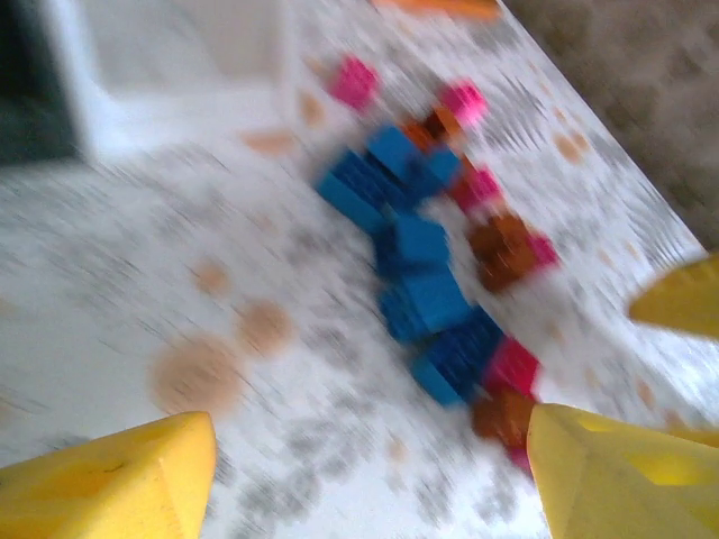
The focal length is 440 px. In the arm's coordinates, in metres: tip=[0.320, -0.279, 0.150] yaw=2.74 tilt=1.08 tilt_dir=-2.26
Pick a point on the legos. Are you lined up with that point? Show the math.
Legos: at (421, 298)
Where the gripper would land, going straight down: (232, 487)
Offset right in the picture ≈ 0.086 m
Offset up in the picture ≈ 0.099 m
Picture right, in the arm's axes = (cos(yaw), sin(yaw)) = (cos(2.74), sin(2.74)) = (-0.920, 0.391)
Picture up, in the arm's axes = (-sin(yaw), cos(yaw)) = (-0.391, -0.920)
Move = offset right × picture right + offset up × picture up = 0.086 × (-0.920, 0.391) + 0.099 × (-0.391, -0.920) = (-0.118, -0.057) m
Target = tip + move = (0.320, -0.279) + (-0.118, -0.057) = (0.202, -0.336) m
Length of the move = √((-0.118)² + (-0.057)²) = 0.131 m
Lined up (within 0.02 m)? 0.131 ≥ 0.02, so no
